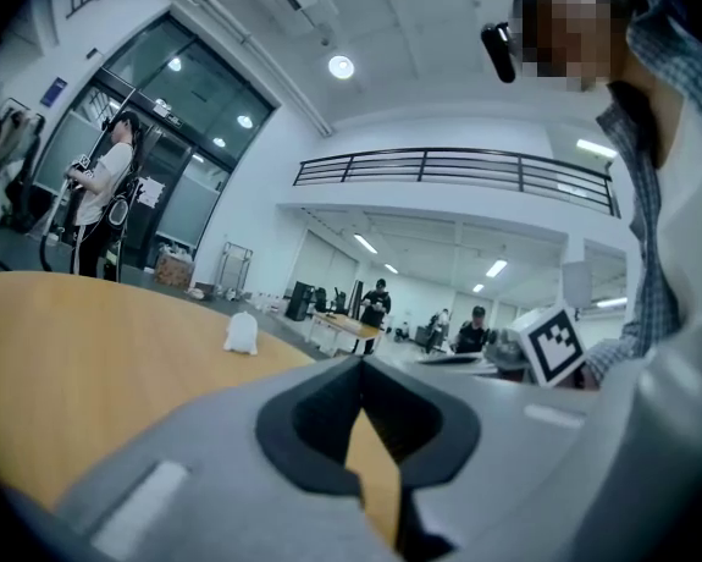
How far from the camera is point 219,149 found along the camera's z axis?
2.555 meters

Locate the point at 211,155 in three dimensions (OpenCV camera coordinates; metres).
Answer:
(-2.619, -2.293, 2.504)

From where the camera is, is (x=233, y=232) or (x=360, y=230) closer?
(x=233, y=232)

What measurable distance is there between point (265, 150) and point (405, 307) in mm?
5179

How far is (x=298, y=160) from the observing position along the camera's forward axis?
3.789 metres

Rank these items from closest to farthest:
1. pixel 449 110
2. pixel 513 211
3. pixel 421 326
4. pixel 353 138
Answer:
1. pixel 513 211
2. pixel 449 110
3. pixel 353 138
4. pixel 421 326

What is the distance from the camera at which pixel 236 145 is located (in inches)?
109.76

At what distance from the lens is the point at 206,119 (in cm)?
211.9

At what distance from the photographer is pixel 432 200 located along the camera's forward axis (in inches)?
88.08

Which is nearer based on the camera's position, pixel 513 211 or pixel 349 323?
pixel 513 211

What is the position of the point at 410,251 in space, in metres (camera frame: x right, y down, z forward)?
(1.490, -0.735, 4.421)

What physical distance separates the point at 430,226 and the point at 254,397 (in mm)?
3572

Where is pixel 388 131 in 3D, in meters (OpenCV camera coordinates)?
(0.791, -3.078, 3.081)

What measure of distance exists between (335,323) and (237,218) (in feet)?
8.946

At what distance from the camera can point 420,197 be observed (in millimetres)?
2326

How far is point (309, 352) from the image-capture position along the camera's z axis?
8.325 ft

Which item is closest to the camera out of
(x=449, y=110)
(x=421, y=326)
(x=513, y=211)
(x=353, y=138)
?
(x=513, y=211)

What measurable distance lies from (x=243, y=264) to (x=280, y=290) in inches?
44.13

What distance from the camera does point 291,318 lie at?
4164 mm

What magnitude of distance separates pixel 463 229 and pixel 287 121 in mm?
4395

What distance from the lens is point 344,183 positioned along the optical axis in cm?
299.1

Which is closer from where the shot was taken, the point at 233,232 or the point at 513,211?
the point at 513,211

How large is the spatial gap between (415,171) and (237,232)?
11.325 feet
